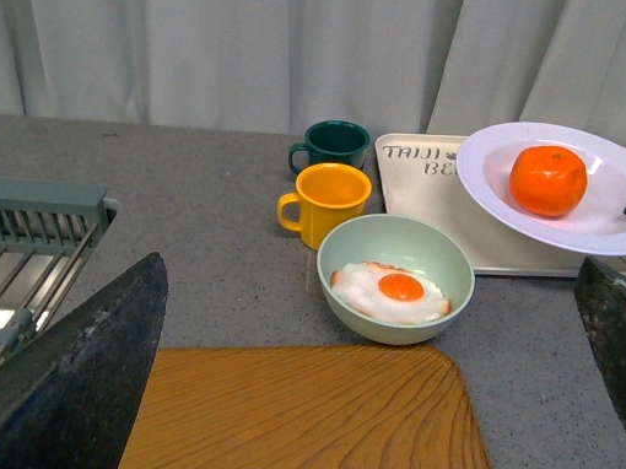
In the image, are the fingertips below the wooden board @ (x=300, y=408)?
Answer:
No.
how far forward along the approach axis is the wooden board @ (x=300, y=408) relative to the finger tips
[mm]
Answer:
148 mm.
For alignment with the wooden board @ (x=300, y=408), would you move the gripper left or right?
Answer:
Left.
